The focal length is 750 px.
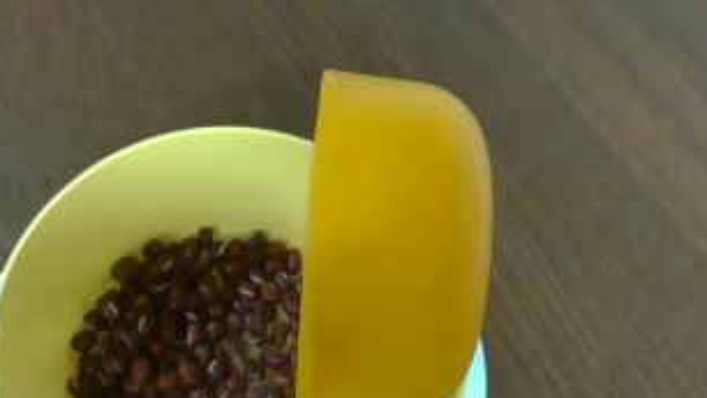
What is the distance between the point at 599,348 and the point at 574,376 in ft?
0.055

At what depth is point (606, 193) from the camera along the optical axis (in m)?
0.330

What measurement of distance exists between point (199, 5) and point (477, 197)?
24.8cm

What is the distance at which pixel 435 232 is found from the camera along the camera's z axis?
11.4 centimetres

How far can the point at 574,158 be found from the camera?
33.5 centimetres

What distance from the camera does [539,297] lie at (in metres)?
0.302

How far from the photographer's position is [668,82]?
1.195 ft

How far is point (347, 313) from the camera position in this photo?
4.33 inches

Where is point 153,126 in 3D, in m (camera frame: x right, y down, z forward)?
(-0.081, -0.029, 0.304)

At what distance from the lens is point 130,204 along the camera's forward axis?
215mm

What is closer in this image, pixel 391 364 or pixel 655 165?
pixel 391 364

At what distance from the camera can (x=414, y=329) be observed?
0.370ft

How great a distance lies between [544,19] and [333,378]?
0.967 feet

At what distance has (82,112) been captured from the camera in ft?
0.986

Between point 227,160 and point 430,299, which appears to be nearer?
point 430,299

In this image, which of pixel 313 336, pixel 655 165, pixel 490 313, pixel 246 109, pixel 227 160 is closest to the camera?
pixel 313 336

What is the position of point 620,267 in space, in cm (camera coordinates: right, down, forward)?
(11.0, 2.9, 31.5)

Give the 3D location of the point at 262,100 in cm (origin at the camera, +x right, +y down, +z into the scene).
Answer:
(-3.9, -4.1, 31.9)

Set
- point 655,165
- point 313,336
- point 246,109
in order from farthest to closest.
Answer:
1. point 655,165
2. point 246,109
3. point 313,336

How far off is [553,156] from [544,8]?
0.268 ft

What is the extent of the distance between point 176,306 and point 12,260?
0.053 metres

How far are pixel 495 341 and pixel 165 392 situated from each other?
0.135 m
